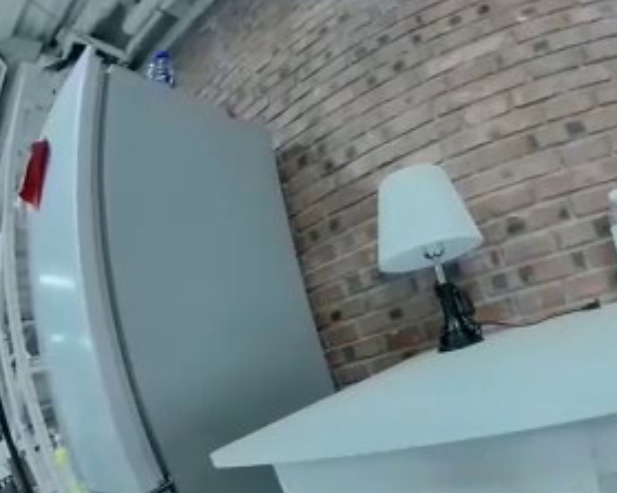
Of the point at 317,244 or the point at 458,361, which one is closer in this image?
the point at 458,361

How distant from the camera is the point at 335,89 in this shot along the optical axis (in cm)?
101.2

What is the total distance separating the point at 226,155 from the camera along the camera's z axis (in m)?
0.90

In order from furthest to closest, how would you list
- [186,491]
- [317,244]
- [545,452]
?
1. [317,244]
2. [186,491]
3. [545,452]

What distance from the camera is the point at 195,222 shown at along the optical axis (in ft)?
2.49

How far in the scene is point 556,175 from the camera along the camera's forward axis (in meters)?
0.59

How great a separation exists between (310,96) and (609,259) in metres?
0.93

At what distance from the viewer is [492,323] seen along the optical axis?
0.64m

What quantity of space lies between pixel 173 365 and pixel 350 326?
1.514ft

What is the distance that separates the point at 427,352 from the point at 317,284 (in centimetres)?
39.3

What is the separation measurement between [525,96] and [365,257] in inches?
21.22

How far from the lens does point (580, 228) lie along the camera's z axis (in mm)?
543

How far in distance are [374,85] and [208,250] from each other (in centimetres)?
58.9

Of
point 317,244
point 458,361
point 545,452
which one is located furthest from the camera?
point 317,244

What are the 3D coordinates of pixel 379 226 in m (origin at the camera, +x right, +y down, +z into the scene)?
(0.132, -0.041, 0.666)

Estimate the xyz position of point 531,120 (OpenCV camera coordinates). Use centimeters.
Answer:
(44.4, -30.9, 64.1)

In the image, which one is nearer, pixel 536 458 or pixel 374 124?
pixel 536 458

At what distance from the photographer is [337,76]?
1016 mm

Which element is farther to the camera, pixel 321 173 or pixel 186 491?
pixel 321 173

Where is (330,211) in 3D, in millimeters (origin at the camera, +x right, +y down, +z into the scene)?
(58, -96, 970)

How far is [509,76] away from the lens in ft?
2.25

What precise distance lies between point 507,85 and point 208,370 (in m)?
0.86

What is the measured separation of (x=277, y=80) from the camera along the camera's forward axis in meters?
1.18
